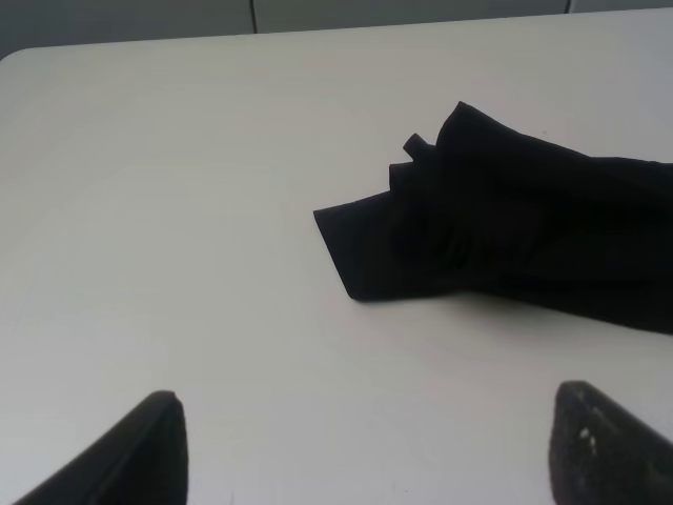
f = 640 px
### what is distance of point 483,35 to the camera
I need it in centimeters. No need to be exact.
64 centimeters

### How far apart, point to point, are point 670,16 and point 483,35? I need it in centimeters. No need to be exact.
20 centimeters

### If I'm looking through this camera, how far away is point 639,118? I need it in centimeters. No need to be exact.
56 centimeters

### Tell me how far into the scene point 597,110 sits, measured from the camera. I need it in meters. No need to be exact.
0.57 meters

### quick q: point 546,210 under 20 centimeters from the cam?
no

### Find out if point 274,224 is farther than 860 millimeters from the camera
no

